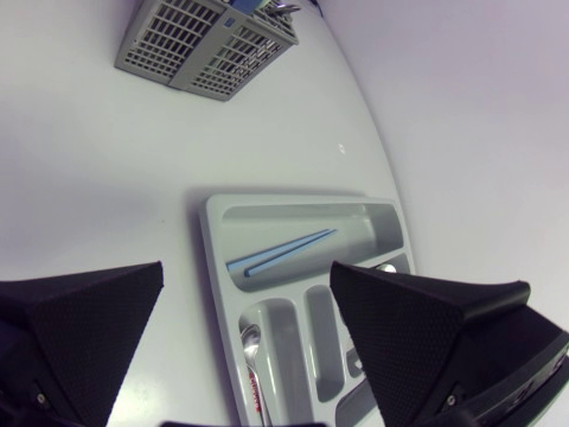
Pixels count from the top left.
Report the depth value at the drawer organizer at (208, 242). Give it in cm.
About 19.9 cm.
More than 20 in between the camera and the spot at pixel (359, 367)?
Nope.
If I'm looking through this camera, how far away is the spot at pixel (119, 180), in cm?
About 18.4 cm.
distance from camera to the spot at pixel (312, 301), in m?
About 0.273 m.
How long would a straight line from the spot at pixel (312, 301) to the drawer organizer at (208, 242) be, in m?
About 0.135 m.
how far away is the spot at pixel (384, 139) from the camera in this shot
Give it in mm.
About 709 mm.
